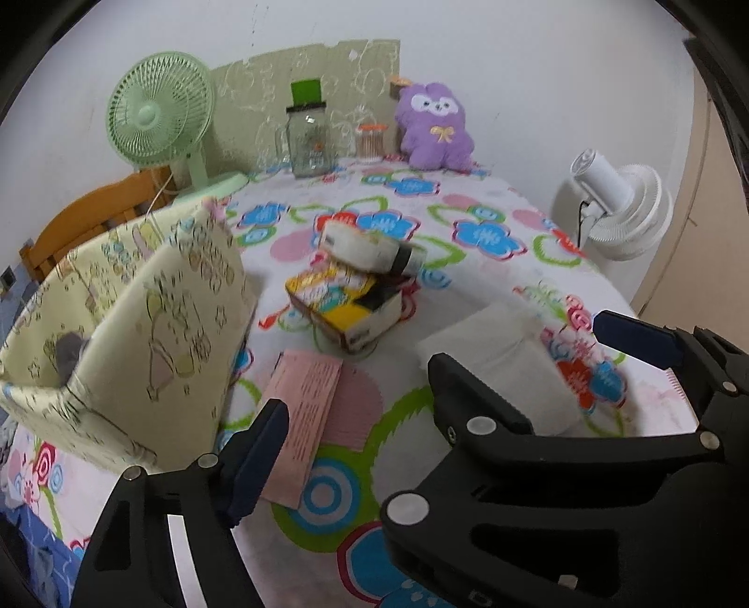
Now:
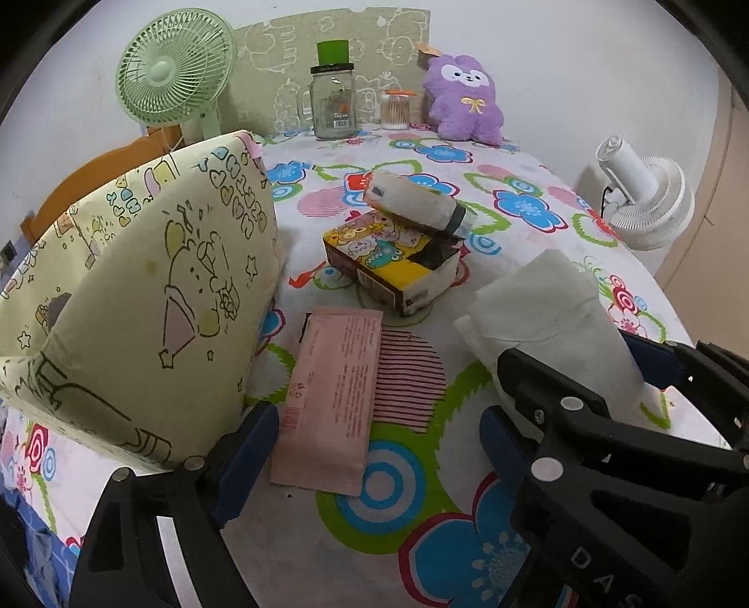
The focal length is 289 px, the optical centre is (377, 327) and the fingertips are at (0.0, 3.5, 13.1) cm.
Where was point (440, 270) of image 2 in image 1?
[381, 311]
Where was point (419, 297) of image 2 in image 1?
[361, 336]
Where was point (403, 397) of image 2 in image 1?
[346, 423]
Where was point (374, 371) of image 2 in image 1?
[324, 405]
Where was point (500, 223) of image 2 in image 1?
[455, 255]
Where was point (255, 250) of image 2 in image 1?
[224, 302]
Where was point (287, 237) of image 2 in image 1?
[258, 282]
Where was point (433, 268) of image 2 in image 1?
[374, 310]
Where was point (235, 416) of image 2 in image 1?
[211, 436]
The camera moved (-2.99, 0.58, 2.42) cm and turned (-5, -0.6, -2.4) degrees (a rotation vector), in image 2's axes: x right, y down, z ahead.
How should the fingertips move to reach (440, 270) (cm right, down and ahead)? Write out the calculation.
Match in image 1: (381, 311)
Lens distortion: small
Without the rotation = (381, 311) rotated by (5, 0.6, 2.4) degrees = (385, 286)
Disparity in x = 385 − 440 = -55 px
Pixels from centre = 385 − 377 = 8 px
Depth = (focal length × move right − pixels from centre × move ahead) ÷ disparity = (289 × (-2.99) − 8 × 2.42) ÷ (-55) = (-864.11 − 19.36) ÷ (-55) = -883.47 ÷ (-55) = 16.1 cm
Right of the camera = (x − centre x) × depth ÷ focal length = (440 − 377) × 16.1 ÷ 289 = 3.5 cm
Down from the camera = (y − centre y) × depth ÷ focal length = (270 − 327) × 16.1 ÷ 289 = -3.2 cm
Offset = (right, down, depth) − fingertips = (3.5, -3.2, 16.1) − (0.0, 3.5, 13.1) = (3.5, -6.7, 3.0) cm
Is that point where the fingertips would close? no
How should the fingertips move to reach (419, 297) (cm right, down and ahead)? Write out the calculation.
Match in image 1: (361, 336)
Lens distortion: small
Without the rotation = (361, 336) rotated by (5, 0.6, 2.4) degrees = (364, 310)
Disparity in x = 364 − 419 = -55 px
Pixels from centre = 364 − 377 = -13 px
Depth = (focal length × move right − pixels from centre × move ahead) ÷ disparity = (289 × (-2.99) − (-13) × 2.42) ÷ (-55) = (-864.11 − (-31.46)) ÷ (-55) = -832.65 ÷ (-55) = 15.1 cm
Right of the camera = (x − centre x) × depth ÷ focal length = (419 − 377) × 15.1 ÷ 289 = 2.2 cm
Down from the camera = (y − centre y) × depth ÷ focal length = (297 − 327) × 15.1 ÷ 289 = -1.6 cm
Offset = (right, down, depth) − fingertips = (2.2, -1.6, 15.1) − (0.0, 3.5, 13.1) = (2.2, -5.1, 2.0) cm
Is that point where the fingertips would close? no
